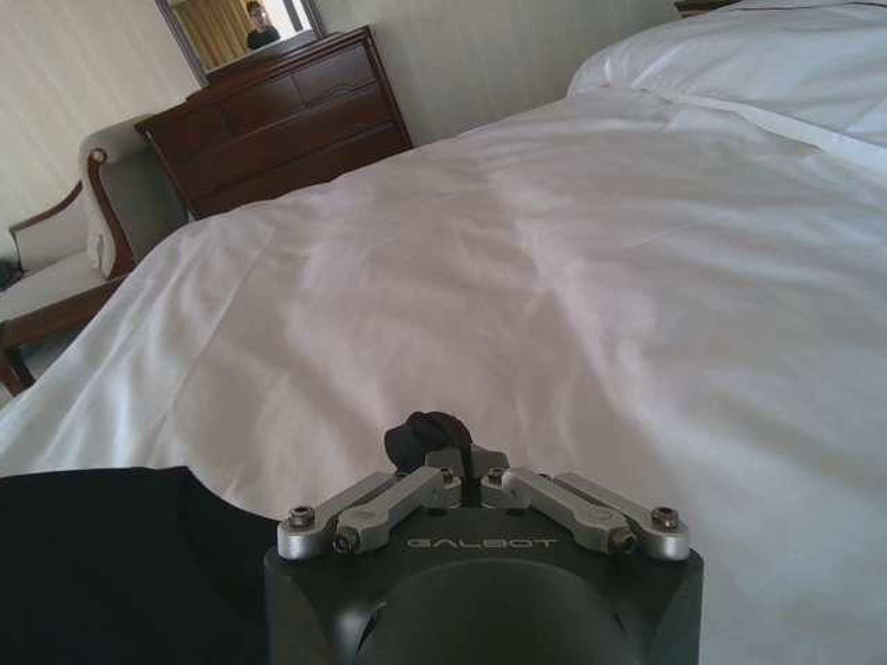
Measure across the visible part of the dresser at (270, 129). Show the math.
Actual span ≈ 113.5 cm
Opposite edges: (166, 169), (388, 86)
Apparent span = √((388 − 166)² + (169 − 86)²) = 237 px
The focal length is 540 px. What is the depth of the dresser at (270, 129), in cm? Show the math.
Distance from the camera = focal length × actual span ÷ apparent span = 540 × 113.5 ÷ 237 = 258.6 cm
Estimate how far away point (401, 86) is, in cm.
291.4
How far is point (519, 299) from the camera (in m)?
0.493
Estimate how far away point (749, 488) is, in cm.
27.3
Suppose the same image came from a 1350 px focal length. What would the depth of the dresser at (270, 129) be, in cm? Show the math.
Distance from the camera = focal length × actual span ÷ apparent span = 1350 × 113.5 ÷ 237 = 646.5 cm
